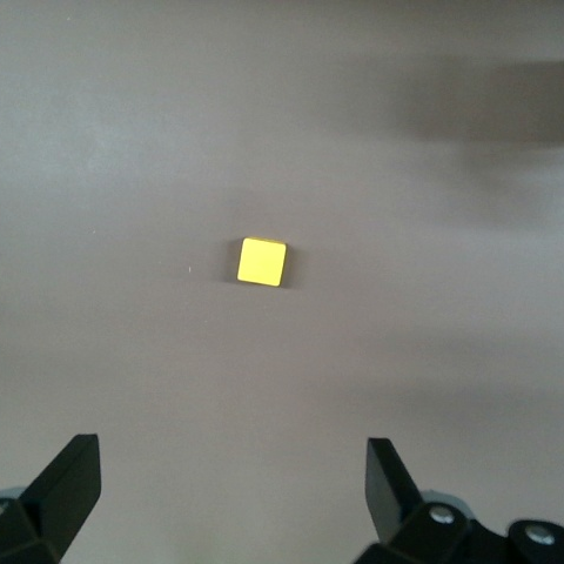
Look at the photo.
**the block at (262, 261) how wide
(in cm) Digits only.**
5.1

